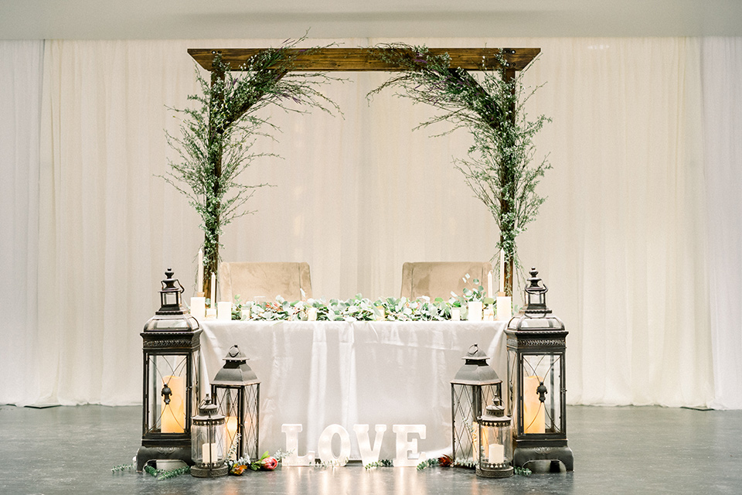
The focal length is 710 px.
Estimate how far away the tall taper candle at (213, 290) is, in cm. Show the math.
Opposite edges: (213, 272), (212, 308)
Physical size ~ 21.5 cm
Size in pixels = sqrt((213 - 212)**2 + (308 - 272)**2) = 36 px
Depth = focal length * physical size / size in pixels = 710 * 21.5 / 36 = 424.0 cm
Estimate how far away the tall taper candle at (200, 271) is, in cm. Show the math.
Opposite edges: (200, 247), (200, 295)
Physical size ~ 28.2 cm
Size in pixels = 295 - 247 = 48 px
Depth = focal length * physical size / size in pixels = 710 * 28.2 / 48 = 417.1 cm
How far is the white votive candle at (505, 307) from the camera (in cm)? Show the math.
Opposite edges: (503, 296), (504, 321)
Physical size ~ 14.4 cm
Size in pixels = sqrt((504 - 503)**2 + (321 - 296)**2) = 25 px
Depth = focal length * physical size / size in pixels = 710 * 14.4 / 25 = 409.0 cm
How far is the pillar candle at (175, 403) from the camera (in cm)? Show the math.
Opposite edges: (172, 375), (172, 432)
Physical size ~ 29.4 cm
Size in pixels = 432 - 375 = 57 px
Depth = focal length * physical size / size in pixels = 710 * 29.4 / 57 = 366.2 cm
